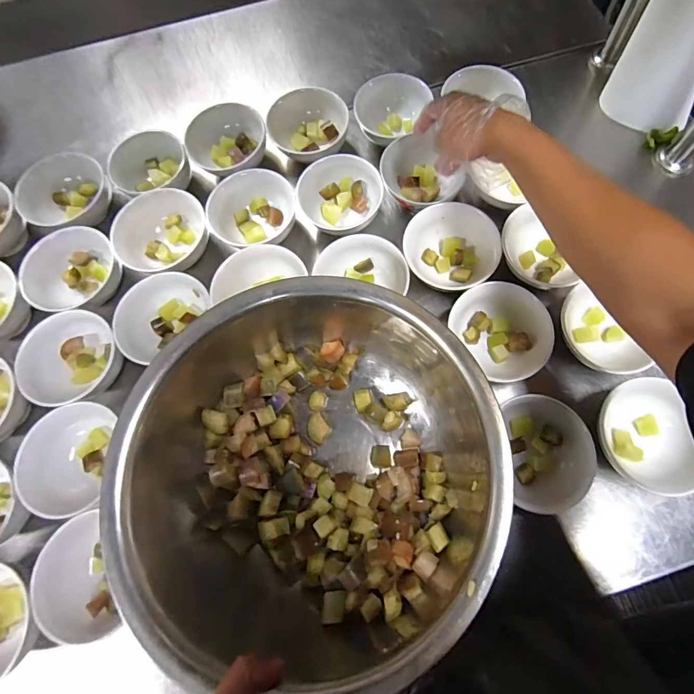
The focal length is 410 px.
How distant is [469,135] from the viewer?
0.39 meters

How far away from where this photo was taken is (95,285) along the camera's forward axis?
60.9cm

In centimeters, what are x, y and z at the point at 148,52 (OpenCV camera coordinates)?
(-35.5, -54.1, 76.2)

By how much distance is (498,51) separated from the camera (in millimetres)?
651

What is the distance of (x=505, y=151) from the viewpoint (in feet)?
1.19

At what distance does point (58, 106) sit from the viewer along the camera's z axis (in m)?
0.77

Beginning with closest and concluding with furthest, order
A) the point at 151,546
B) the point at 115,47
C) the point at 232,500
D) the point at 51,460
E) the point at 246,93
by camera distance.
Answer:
the point at 151,546, the point at 232,500, the point at 51,460, the point at 246,93, the point at 115,47

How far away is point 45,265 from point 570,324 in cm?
70.2

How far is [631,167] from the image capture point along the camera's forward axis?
590 mm

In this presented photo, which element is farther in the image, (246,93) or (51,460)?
(246,93)

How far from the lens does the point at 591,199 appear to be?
309 millimetres

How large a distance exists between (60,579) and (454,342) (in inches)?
18.65

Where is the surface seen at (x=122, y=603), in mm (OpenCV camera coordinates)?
(-163, 189, 346)

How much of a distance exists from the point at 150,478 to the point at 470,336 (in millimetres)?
368

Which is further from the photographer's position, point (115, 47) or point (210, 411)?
point (115, 47)

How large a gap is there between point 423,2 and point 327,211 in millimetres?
470

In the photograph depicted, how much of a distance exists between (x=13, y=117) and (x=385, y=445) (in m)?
0.88

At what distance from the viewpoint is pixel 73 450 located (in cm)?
53.0

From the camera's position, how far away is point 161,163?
64.2 cm

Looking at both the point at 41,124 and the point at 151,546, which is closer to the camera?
the point at 151,546

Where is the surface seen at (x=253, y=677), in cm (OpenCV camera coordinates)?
(-6.0, 22.6, 31.1)

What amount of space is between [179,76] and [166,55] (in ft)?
0.20

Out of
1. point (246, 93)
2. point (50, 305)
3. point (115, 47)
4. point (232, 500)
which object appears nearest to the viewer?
point (232, 500)
